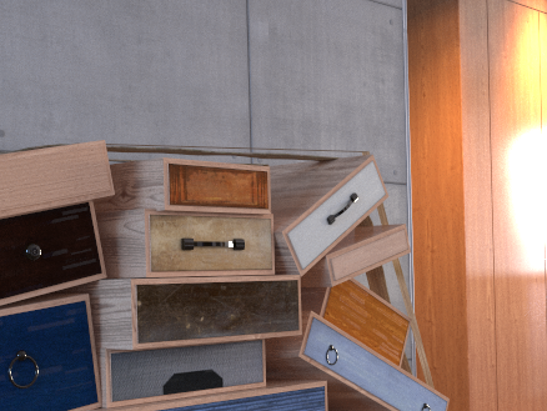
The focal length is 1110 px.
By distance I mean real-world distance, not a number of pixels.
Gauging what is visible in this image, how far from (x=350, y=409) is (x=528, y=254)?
3060 millimetres

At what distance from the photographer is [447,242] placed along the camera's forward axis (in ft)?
18.3

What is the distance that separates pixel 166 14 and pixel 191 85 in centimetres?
23

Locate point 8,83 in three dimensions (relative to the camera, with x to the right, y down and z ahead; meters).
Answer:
(-0.71, -0.33, 3.12)

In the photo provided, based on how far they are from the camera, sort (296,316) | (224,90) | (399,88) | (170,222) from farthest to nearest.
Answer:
1. (399,88)
2. (224,90)
3. (296,316)
4. (170,222)

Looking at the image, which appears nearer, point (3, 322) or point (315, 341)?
point (3, 322)

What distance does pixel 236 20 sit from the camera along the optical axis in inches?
148

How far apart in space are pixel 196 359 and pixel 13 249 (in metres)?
0.53

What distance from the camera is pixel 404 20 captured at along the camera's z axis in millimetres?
4430

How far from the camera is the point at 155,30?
11.5 ft

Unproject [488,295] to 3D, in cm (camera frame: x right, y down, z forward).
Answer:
(111, 46, 564)

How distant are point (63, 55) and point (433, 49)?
9.30 ft

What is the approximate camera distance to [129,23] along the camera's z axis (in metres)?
3.44

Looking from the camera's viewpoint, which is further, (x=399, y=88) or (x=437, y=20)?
(x=437, y=20)

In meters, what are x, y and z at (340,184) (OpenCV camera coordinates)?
(0.17, -0.05, 2.89)

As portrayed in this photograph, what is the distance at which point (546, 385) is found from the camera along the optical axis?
19.7 feet

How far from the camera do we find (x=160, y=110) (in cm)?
350

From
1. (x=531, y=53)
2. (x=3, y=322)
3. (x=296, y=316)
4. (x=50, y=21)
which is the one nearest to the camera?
(x=3, y=322)

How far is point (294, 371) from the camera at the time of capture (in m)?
2.93

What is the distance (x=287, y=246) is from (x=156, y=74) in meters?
1.00

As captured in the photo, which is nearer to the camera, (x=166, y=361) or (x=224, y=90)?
(x=166, y=361)

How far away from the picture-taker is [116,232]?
2.52 m

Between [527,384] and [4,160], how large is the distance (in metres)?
4.21
